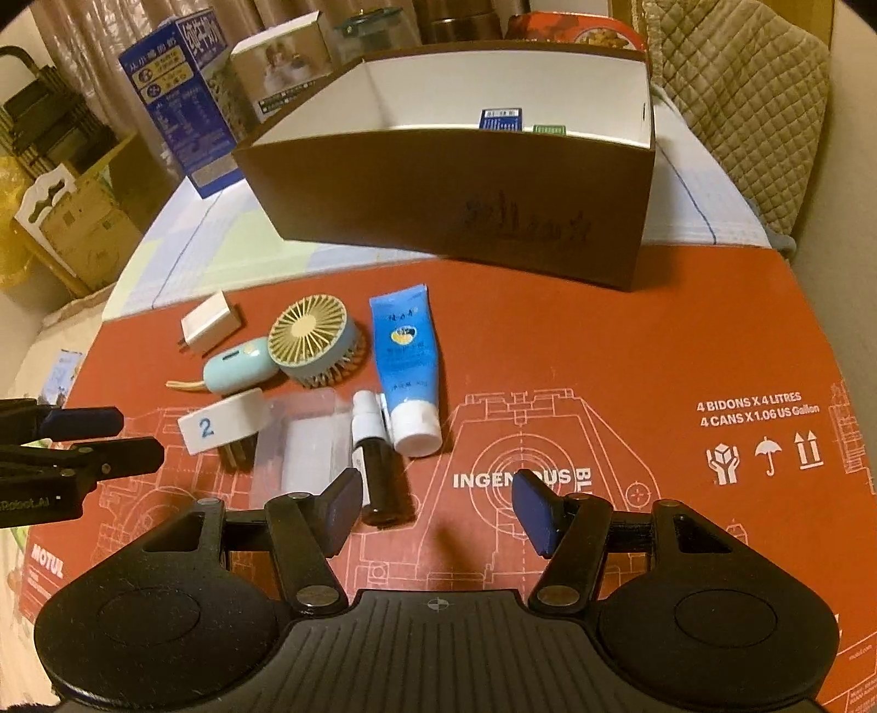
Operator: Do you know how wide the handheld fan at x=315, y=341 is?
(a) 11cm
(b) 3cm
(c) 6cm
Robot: c
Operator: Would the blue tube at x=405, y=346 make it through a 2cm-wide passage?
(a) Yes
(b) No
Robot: b
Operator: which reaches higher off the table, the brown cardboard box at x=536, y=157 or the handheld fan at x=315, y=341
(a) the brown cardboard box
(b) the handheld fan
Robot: a
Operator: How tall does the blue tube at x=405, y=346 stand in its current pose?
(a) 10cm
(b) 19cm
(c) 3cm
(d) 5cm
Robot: c
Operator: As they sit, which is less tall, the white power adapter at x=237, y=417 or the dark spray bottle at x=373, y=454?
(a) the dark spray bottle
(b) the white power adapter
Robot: a
